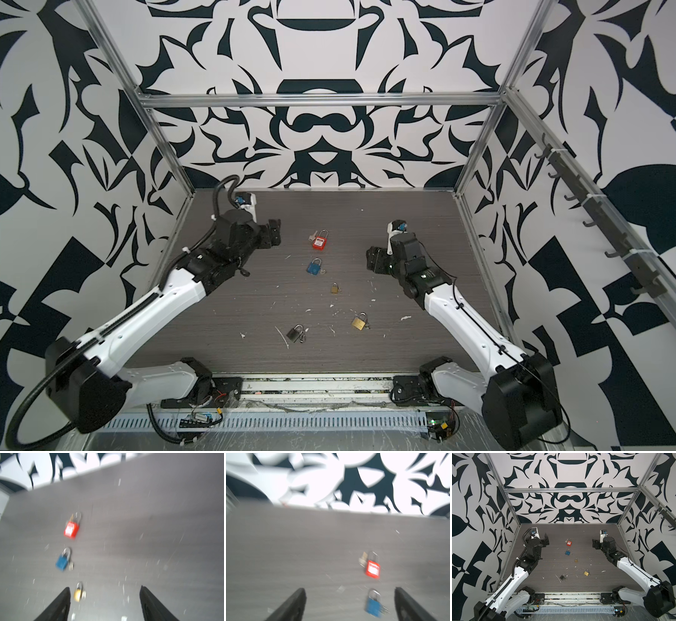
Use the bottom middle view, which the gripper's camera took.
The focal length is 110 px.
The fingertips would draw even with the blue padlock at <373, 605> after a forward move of 127 millimeters.
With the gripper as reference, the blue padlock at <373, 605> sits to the right.
